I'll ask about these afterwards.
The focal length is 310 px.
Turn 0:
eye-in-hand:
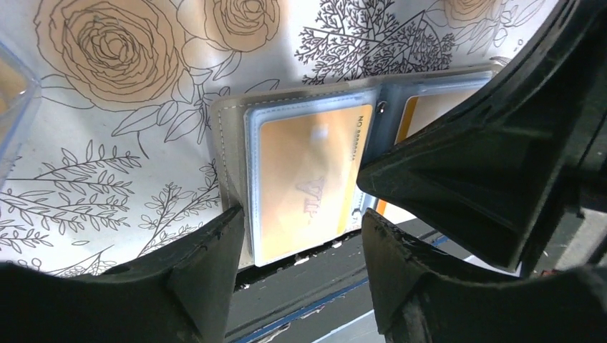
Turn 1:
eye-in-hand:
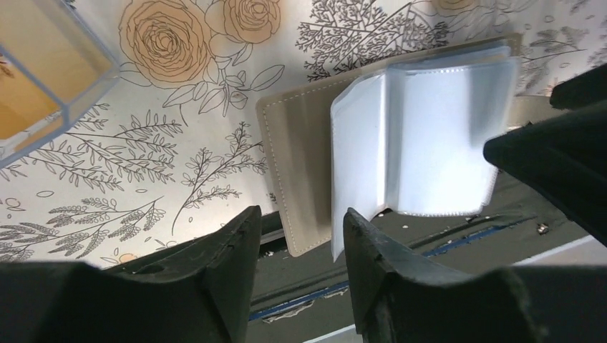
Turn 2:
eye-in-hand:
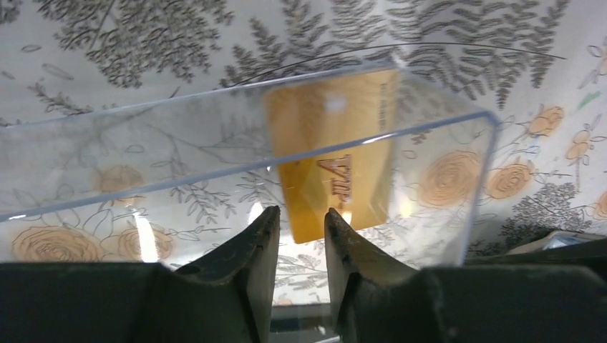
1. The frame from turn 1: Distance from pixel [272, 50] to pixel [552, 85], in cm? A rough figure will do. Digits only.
19
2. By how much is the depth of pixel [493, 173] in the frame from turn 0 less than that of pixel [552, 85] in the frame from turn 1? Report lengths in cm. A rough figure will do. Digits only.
9
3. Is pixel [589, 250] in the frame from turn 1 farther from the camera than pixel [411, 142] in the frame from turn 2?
Yes.
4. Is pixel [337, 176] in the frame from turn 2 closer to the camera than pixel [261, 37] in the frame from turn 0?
No.
